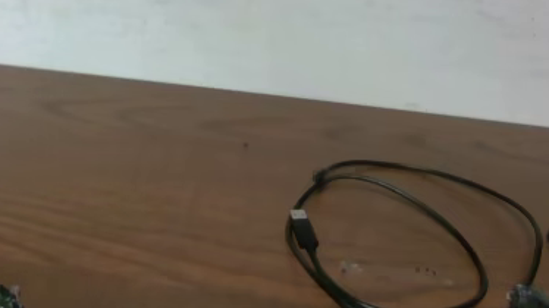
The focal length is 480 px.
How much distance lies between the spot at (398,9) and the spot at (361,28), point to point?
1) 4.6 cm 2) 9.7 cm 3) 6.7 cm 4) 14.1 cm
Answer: 1
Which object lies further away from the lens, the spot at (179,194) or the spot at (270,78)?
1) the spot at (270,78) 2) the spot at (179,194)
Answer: 1
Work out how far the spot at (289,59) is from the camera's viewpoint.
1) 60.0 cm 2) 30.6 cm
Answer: 1
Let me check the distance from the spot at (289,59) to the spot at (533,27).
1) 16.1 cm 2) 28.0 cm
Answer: 2
